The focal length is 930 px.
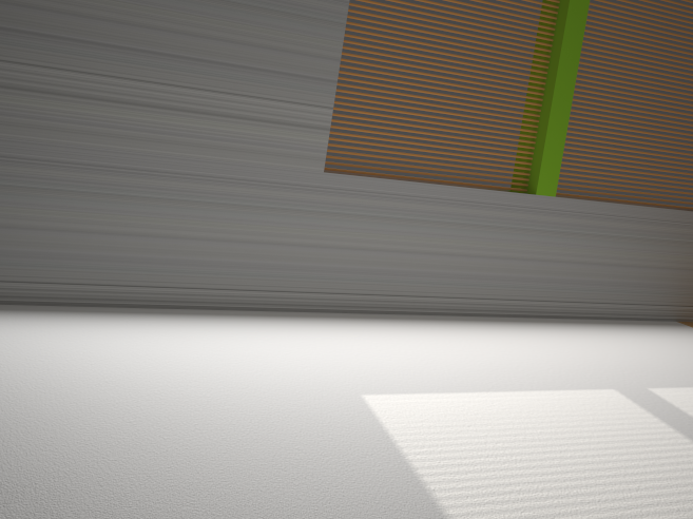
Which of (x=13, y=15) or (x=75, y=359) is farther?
(x=13, y=15)

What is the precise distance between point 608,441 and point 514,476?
601mm

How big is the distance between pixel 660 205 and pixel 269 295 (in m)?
2.53

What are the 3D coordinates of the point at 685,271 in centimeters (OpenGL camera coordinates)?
(200, -7, -558)

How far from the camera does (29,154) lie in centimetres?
364

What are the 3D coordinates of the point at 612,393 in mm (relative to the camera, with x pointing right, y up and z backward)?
(1076, -540, -3851)

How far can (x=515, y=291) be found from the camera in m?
4.99

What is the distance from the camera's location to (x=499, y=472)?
2827 millimetres

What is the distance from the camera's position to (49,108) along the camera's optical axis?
3638 millimetres

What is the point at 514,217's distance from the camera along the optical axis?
4874 mm

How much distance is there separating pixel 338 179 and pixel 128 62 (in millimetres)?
1119

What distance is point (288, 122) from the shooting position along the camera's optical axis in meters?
4.14

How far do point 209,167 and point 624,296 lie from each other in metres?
2.65

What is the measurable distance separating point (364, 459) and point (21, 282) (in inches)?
69.0

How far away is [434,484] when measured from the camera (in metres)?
2.66

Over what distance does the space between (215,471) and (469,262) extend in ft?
8.36

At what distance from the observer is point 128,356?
3.34m

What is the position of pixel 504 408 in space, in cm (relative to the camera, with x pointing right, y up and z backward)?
(57, -54, -343)

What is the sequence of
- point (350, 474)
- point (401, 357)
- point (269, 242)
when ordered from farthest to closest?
point (269, 242) → point (401, 357) → point (350, 474)

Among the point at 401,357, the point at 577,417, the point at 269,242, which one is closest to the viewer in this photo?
the point at 577,417

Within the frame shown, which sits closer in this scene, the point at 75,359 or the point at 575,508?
the point at 575,508

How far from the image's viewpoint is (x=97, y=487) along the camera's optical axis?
2.31 meters

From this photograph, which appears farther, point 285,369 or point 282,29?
point 282,29
